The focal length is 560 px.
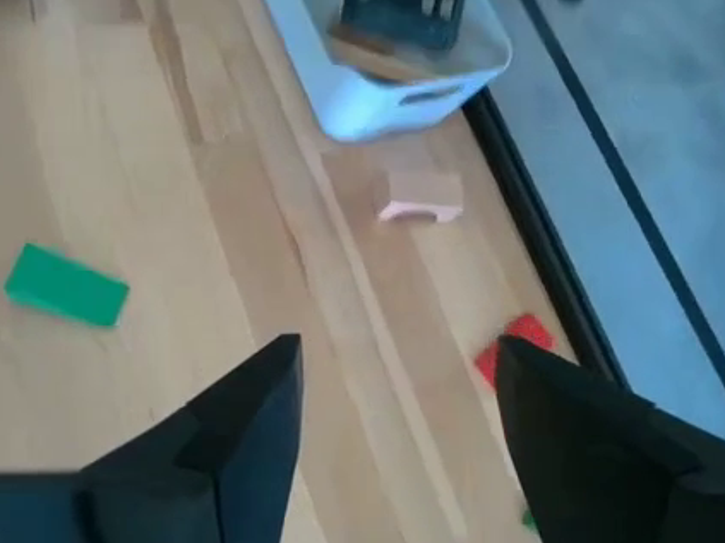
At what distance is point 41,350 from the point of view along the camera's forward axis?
1.024 feet

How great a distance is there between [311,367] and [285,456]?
10.98 inches

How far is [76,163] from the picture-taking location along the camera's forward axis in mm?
354

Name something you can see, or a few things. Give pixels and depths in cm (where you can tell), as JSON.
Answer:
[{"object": "green block", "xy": [65, 286], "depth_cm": 31.4}, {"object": "red block", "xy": [530, 329]}]

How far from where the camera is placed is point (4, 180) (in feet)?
1.093

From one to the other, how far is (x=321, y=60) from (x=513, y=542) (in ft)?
1.182

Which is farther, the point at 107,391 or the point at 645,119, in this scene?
the point at 645,119

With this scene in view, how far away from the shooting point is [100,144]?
36.3 centimetres

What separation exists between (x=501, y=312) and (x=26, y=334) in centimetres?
32.9

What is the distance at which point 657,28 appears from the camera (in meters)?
2.133

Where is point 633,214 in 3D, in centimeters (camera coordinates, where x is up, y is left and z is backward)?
(17.5, -83.5, -175.8)

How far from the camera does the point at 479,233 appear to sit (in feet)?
1.502

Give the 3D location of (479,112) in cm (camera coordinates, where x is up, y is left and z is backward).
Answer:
(13.6, -9.9, -48.3)

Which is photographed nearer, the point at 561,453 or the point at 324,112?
the point at 561,453

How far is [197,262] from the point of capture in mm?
363

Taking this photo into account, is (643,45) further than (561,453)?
Yes

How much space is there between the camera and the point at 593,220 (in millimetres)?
1684

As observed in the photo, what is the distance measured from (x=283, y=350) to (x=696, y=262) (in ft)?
6.589
